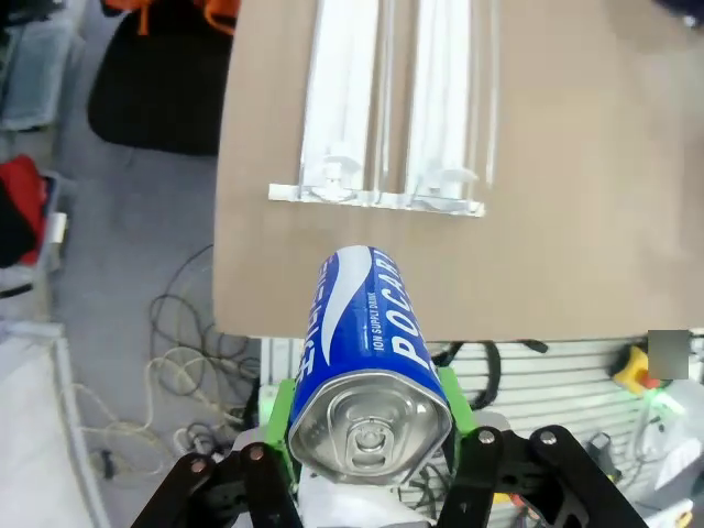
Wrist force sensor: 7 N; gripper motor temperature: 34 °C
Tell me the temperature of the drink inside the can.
Can't tell from the photo
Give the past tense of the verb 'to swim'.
Swam
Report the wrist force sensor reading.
7 N
Estimate, in the real 3D scene, the distance from the blue can near <369, 358> to the surface at <418, 281>.
0.359 metres
Work out how far the surface at <132, 386> is from the white dispenser near <386, 106>.
1.408 metres
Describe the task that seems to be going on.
The gripper is holding a drink can, apparently to place it in the clear rack on the table.
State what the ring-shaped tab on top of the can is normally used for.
Opening the can
